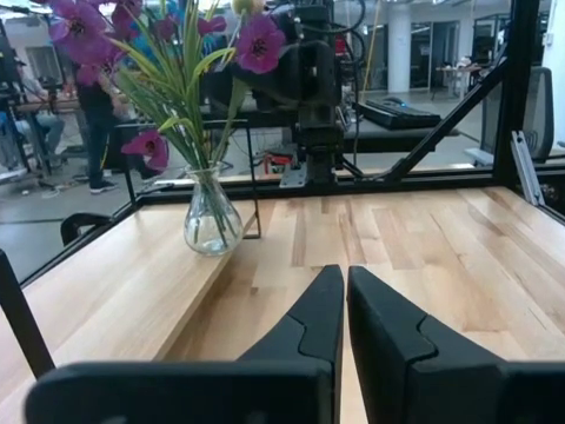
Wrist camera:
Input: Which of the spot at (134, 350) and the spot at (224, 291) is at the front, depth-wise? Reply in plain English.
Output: The spot at (134, 350) is nearer the lens.
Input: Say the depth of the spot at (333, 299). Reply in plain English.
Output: Depth: 3.2 inches.
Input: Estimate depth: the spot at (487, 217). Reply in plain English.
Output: About 25.7 inches.
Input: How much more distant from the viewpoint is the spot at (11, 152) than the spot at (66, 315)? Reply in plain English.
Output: Estimated 149.8 inches.
